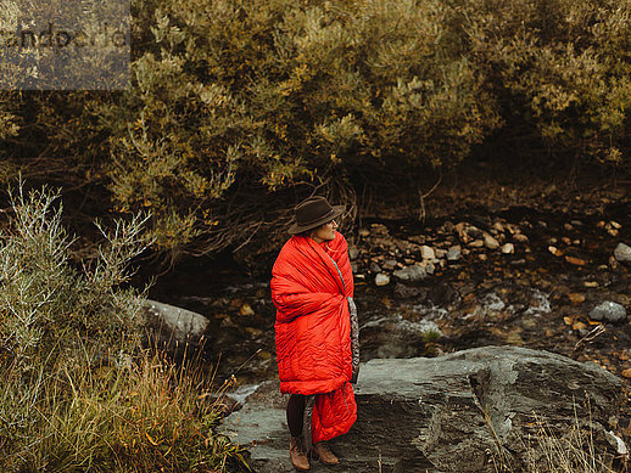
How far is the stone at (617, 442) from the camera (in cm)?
544.1
